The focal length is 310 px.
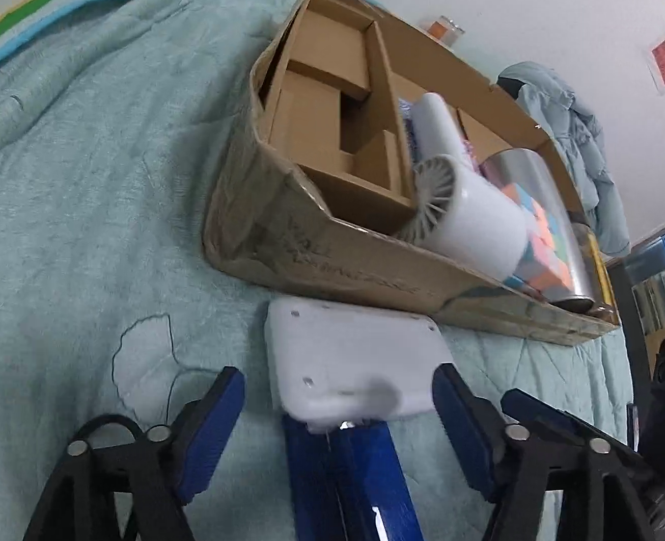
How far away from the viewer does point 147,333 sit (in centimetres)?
12.4

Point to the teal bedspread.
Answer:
(58, 186)

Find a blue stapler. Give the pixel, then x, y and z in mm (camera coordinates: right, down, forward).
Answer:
[353, 503], at (9, 98, 106)

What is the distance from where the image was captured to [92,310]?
0.112 meters

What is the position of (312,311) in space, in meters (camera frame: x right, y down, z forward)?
(-0.010, 0.019, 0.148)

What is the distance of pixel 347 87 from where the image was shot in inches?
8.57

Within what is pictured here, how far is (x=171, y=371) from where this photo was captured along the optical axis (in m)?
0.124

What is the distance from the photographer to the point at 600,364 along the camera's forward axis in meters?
0.347

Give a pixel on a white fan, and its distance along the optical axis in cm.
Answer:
(465,217), 13.2 cm

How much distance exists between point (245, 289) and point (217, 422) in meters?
0.084

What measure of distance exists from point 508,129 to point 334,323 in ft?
1.664

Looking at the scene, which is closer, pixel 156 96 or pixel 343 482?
pixel 343 482

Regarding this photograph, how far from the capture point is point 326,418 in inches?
4.70

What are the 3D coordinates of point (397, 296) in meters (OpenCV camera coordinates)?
(0.033, 0.013, 0.158)

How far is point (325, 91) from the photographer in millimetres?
210

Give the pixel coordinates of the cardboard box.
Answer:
[287, 248]

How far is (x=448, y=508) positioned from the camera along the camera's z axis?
0.505 feet

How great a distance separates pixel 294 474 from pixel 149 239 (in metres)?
0.136

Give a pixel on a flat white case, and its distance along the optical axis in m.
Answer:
(353, 355), 0.139 m

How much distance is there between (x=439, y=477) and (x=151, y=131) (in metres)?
0.294

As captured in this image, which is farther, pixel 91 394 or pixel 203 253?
pixel 203 253

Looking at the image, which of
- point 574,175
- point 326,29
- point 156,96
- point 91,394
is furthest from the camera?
point 574,175
